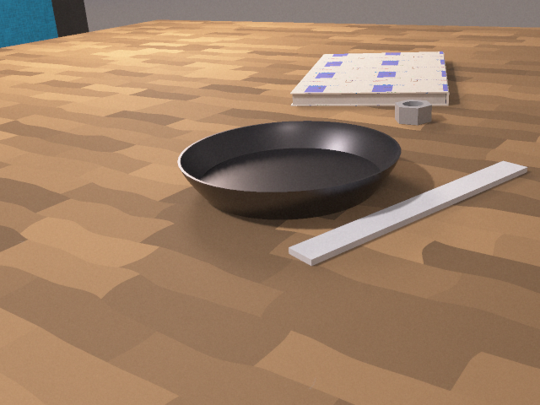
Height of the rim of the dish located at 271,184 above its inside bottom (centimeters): 1.6
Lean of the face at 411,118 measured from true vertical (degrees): 0
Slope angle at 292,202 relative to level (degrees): 59
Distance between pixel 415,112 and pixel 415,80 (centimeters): 10.8
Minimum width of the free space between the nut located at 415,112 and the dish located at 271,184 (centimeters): 8.2
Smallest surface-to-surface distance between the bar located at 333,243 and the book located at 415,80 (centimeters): 15.4
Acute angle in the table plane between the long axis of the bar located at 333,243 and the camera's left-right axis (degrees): 37
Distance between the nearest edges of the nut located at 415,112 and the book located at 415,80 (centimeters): 3.3
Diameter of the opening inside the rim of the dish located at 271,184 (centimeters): 13.0
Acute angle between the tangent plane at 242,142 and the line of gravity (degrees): 32
